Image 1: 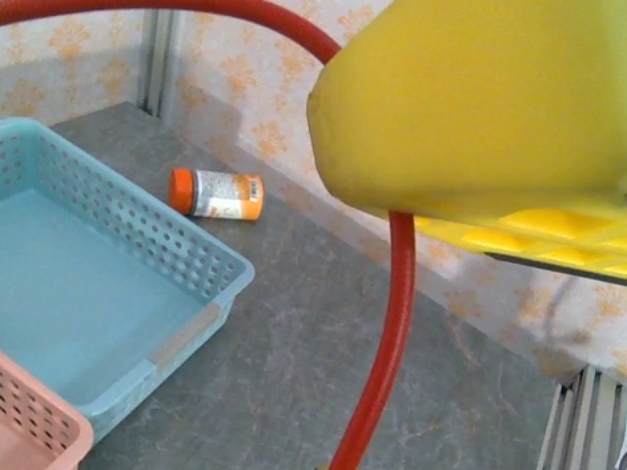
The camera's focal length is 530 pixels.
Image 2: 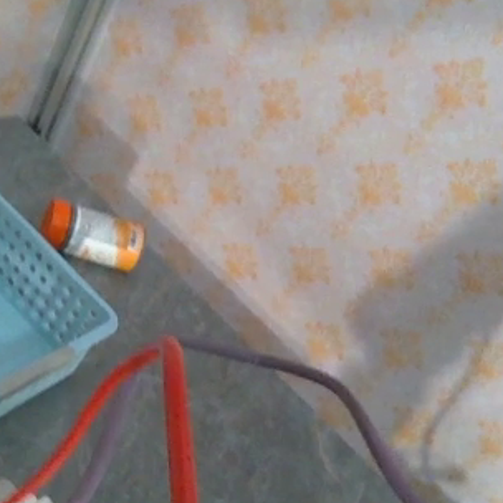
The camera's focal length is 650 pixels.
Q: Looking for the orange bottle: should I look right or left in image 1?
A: left
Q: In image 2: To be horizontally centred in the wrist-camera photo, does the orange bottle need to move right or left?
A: right
